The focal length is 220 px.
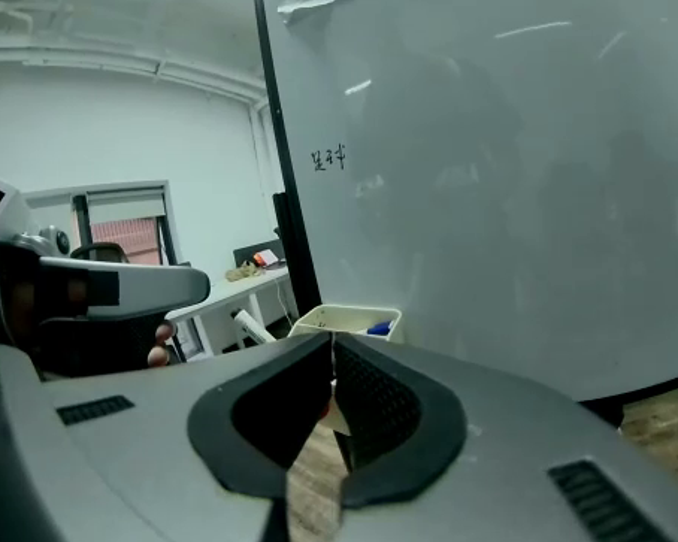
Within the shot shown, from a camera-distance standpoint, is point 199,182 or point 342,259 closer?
point 342,259

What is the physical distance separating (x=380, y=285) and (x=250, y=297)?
1.592 m

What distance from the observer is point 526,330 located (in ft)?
0.640

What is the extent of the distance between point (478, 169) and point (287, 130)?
0.777 ft

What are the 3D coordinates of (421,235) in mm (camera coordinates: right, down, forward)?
(85, -35, 221)

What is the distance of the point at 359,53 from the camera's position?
0.179 m

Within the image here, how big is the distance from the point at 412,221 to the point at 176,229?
2176 mm

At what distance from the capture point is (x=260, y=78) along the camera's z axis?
1927 millimetres

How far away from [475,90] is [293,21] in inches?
10.59

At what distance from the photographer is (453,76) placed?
15.0cm

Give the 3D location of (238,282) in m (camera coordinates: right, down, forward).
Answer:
(-0.851, 0.119, 1.837)

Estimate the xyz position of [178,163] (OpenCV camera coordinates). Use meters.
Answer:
(-1.522, -0.954, 1.682)

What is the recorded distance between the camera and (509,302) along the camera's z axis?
19.6 cm

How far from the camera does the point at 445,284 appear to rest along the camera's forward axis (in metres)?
0.225

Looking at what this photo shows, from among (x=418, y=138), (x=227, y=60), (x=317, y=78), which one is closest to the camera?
(x=418, y=138)

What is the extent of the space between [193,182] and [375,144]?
2.259 meters

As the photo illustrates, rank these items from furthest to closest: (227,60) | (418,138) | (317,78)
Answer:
(227,60), (317,78), (418,138)

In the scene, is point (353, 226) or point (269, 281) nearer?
point (353, 226)

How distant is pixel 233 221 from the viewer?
2.150m

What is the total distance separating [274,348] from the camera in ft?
0.309

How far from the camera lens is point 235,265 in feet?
7.087

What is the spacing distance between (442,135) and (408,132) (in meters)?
0.034

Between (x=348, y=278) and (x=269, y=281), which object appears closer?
(x=348, y=278)
